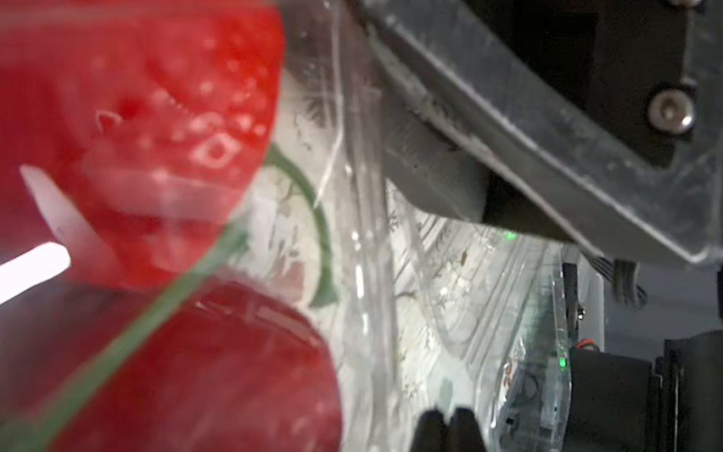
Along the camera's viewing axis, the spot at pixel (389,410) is 7 in out.
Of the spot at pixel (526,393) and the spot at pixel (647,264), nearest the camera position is the spot at pixel (647,264).
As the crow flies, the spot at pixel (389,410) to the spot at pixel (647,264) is 5 in.
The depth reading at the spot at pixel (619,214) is 3 in.
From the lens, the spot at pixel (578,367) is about 14 in away.
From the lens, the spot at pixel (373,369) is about 7 in away.
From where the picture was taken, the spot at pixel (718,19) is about 3 in away.
